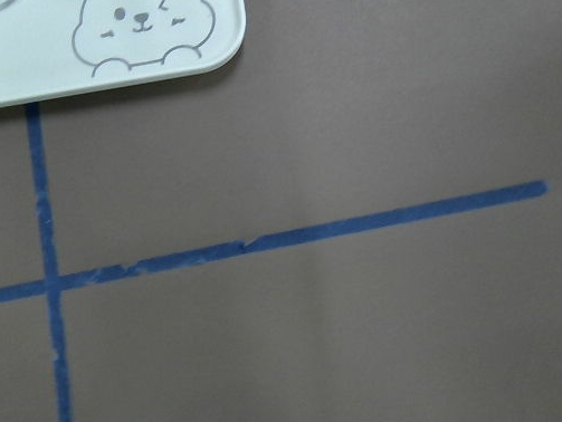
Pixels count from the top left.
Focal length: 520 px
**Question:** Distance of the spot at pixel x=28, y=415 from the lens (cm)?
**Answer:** 32.4 centimetres

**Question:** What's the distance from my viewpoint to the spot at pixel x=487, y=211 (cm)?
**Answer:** 33.3 centimetres

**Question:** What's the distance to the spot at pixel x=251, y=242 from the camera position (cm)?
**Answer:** 33.6 centimetres

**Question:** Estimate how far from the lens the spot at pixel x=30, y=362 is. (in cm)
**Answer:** 32.8 centimetres

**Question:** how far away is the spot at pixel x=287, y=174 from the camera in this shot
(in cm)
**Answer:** 34.1 centimetres

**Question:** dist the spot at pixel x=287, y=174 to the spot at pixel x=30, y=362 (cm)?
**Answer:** 20.6 centimetres

